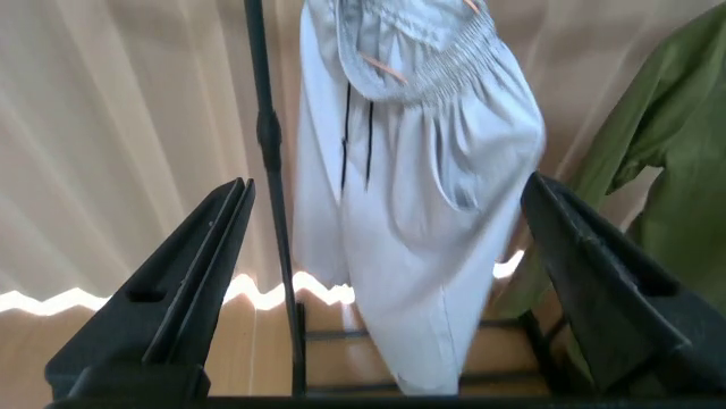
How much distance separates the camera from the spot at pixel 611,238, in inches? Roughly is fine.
4 inches, roughly.
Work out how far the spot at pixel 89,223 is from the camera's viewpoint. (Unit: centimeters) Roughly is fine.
Close to 91 centimeters.
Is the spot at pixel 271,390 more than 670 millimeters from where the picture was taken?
Yep.
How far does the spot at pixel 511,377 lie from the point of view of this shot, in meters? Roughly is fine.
Somewhere near 1.06 meters.
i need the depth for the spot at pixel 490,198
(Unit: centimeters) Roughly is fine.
I'd estimate 43 centimeters.
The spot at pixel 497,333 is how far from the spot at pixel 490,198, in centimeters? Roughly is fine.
About 88 centimeters.
